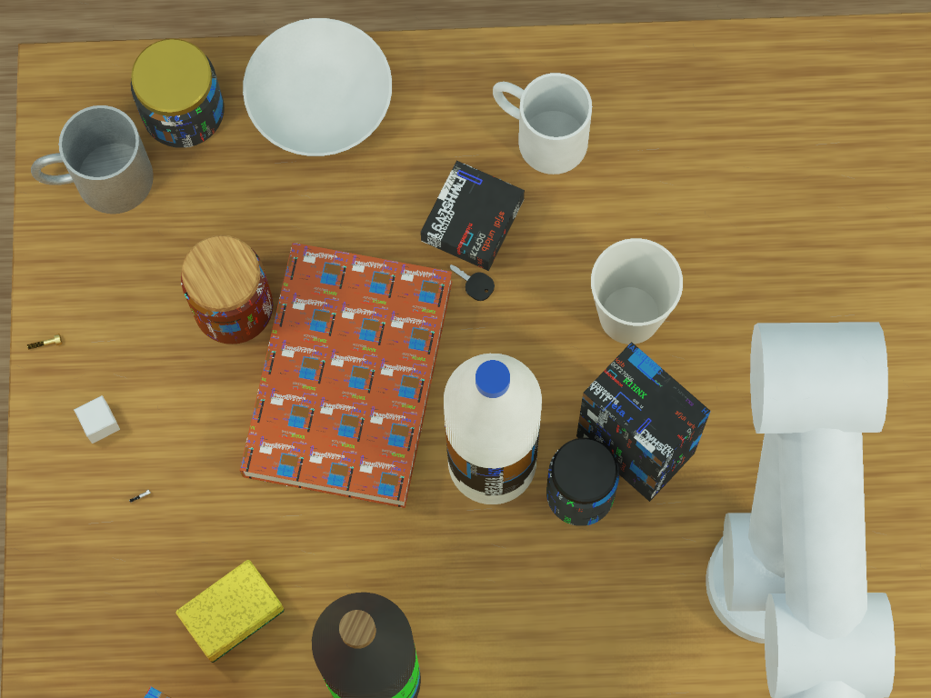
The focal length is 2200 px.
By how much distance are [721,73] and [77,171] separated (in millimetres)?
677

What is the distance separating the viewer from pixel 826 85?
2300 mm

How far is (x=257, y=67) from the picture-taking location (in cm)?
228.6

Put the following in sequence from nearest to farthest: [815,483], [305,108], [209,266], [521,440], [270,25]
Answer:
[815,483], [521,440], [209,266], [305,108], [270,25]

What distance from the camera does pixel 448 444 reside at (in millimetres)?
2058

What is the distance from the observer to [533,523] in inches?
85.48

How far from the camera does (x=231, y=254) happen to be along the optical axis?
83.87 inches

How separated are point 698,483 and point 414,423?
0.288 m

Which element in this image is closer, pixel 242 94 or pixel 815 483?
pixel 815 483

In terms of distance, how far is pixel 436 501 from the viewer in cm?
217.9

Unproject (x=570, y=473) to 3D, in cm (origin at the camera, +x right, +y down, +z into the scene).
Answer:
(9.9, 11.7, 207.7)

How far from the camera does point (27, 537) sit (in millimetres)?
2172

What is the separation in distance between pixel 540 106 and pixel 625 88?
96 millimetres

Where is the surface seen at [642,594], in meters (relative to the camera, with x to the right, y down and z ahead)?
(0.173, 0.240, 2.150)

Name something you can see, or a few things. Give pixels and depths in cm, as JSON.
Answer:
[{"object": "jar", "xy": [176, 93], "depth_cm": 220.2}, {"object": "bowl", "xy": [317, 86], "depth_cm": 230.1}]

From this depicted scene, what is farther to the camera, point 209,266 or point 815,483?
point 209,266

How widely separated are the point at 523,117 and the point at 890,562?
1.865 ft

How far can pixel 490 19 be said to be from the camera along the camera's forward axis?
320.4 cm
